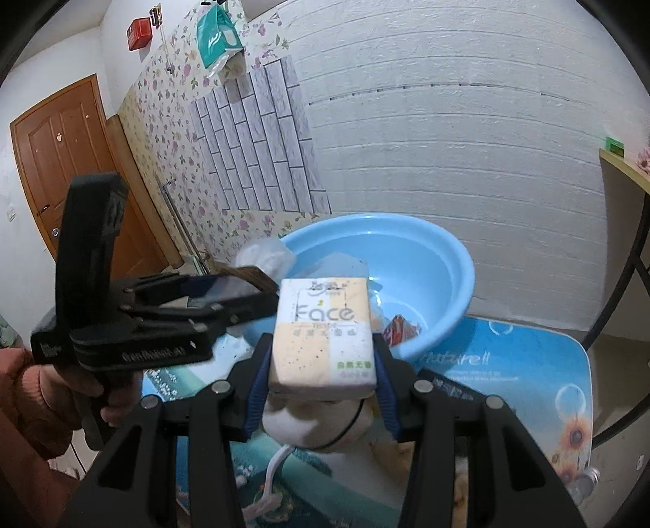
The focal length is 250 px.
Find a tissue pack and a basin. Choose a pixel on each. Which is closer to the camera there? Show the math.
Tissue pack: pixel (323, 329), depth ≈ 11.3 cm
Basin: pixel (447, 260), depth ≈ 25.6 cm
Comparison: 11.3 < 25.6
Closer: tissue pack
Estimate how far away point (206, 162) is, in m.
1.035
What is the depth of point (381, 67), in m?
0.473
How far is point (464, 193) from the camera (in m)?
0.590
